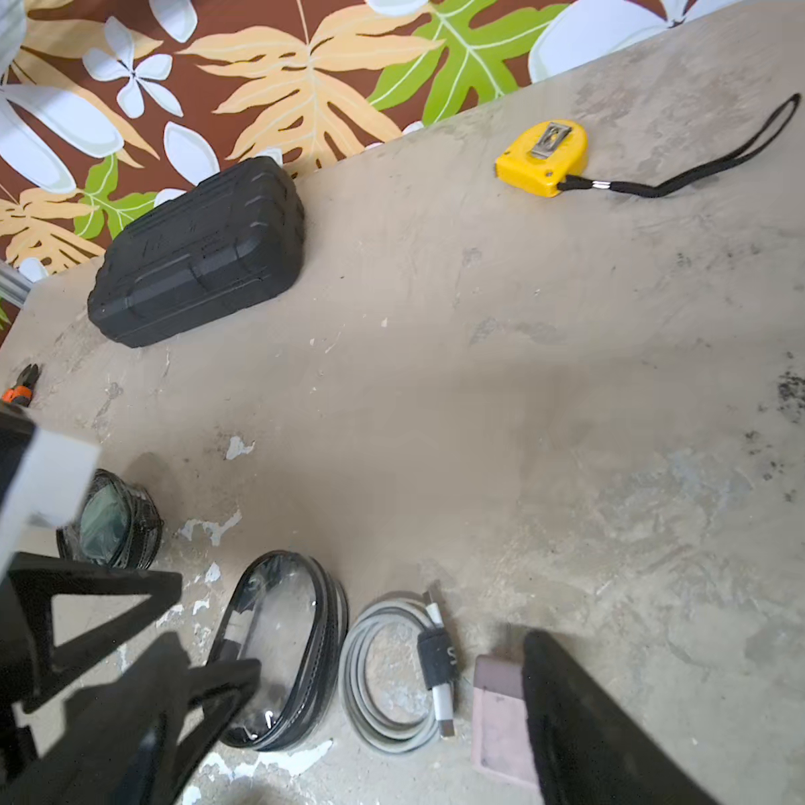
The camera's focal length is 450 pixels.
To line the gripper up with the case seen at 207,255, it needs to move 13.8 cm left.
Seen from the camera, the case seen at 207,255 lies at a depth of 42.6 cm.
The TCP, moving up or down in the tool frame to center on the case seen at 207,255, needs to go 1.2 cm up.
